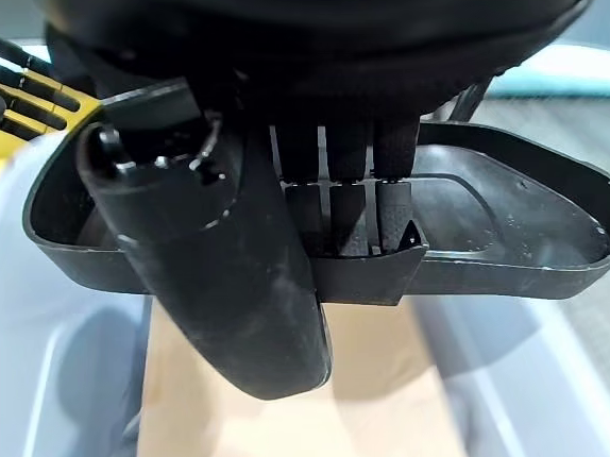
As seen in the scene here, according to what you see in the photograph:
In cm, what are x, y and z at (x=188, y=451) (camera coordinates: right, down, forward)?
(-8.5, 16.3, 23.4)

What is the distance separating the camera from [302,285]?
8.1cm

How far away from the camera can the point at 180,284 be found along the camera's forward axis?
63 millimetres

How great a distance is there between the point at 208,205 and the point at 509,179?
228mm

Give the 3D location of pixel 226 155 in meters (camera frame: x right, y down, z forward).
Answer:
(-0.013, -0.013, 0.056)

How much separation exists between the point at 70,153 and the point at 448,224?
0.663 feet

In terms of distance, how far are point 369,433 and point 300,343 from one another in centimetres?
21.6

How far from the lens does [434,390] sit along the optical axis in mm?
274

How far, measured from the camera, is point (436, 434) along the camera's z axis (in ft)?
0.825

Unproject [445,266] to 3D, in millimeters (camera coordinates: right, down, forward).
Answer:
(54, 14, 120)

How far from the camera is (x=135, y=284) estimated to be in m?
0.137

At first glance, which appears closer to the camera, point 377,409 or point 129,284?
point 129,284

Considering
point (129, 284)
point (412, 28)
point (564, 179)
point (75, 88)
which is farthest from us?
point (564, 179)

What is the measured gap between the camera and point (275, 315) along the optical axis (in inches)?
3.03

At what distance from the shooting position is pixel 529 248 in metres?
0.169

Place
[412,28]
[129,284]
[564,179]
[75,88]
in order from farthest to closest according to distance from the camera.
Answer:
[564,179] > [129,284] > [75,88] > [412,28]

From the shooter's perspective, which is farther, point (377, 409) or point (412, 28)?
point (377, 409)

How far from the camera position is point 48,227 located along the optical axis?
0.147 m

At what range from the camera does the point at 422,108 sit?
0.067m

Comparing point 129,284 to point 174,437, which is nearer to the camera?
point 129,284

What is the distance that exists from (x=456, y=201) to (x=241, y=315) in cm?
17.1

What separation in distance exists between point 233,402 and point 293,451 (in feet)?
0.198

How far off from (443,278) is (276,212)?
86 millimetres
